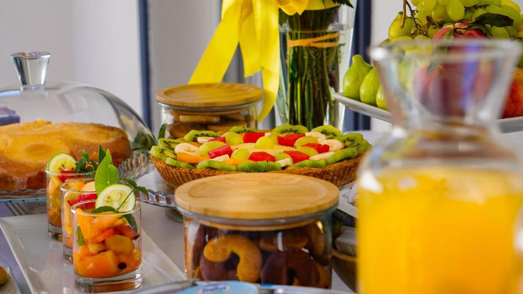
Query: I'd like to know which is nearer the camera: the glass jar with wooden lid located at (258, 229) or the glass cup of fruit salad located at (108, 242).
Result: The glass jar with wooden lid
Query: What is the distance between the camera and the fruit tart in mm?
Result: 1205 millimeters
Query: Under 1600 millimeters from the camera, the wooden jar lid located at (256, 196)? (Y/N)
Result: Y
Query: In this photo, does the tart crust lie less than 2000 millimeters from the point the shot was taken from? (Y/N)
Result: Y
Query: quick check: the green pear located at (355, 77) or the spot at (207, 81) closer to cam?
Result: The green pear located at (355, 77)
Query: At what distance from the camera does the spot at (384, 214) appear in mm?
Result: 729 millimeters
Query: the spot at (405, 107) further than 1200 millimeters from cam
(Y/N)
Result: N
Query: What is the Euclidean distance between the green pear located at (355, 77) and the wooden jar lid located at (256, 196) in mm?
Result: 454 millimeters
